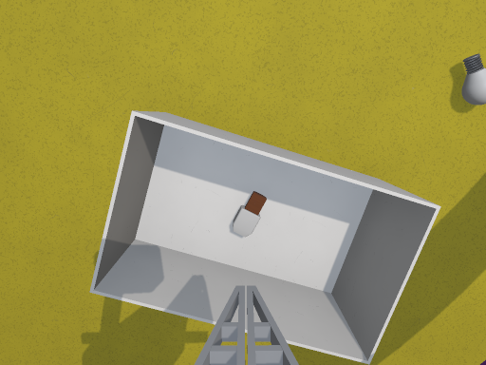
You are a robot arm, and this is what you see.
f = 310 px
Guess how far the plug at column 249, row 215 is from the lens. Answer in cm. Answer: Around 27.2 cm
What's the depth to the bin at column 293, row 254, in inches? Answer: Around 11.6 in
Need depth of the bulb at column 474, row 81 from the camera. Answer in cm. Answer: Around 24.9 cm
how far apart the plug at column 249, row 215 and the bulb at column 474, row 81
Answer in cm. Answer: Around 21.0 cm
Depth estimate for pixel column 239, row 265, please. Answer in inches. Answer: Around 11.6 in
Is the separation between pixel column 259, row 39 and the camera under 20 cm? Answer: No
